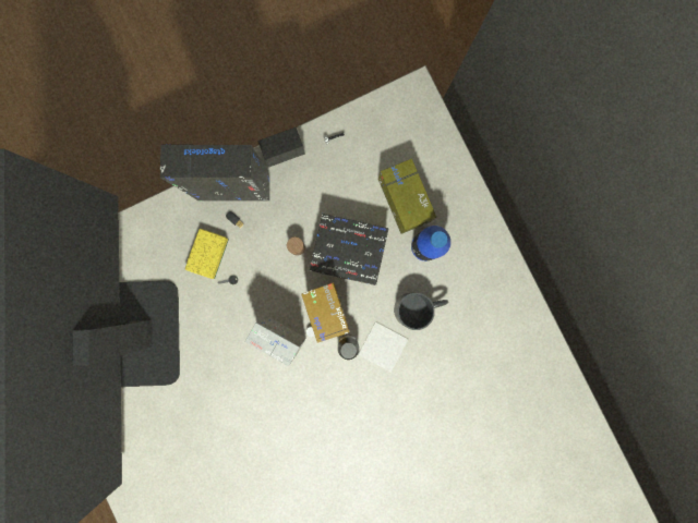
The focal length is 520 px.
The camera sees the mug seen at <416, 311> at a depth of 1.100 metres.
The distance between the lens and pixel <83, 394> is 0.845 metres.
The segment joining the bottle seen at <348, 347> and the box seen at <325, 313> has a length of 0.098 metres.
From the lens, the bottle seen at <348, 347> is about 0.994 metres away.
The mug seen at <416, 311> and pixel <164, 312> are 0.533 metres apart.
